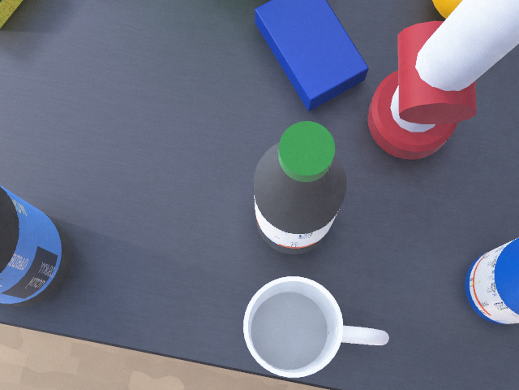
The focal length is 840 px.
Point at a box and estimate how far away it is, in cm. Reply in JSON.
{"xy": [311, 48], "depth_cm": 67.1}
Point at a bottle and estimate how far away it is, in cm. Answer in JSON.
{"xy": [298, 188], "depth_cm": 48.4}
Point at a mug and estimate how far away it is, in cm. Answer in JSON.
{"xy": [299, 327], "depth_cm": 65.7}
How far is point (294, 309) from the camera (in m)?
0.660
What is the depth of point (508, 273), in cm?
56.0
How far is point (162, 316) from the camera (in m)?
0.664
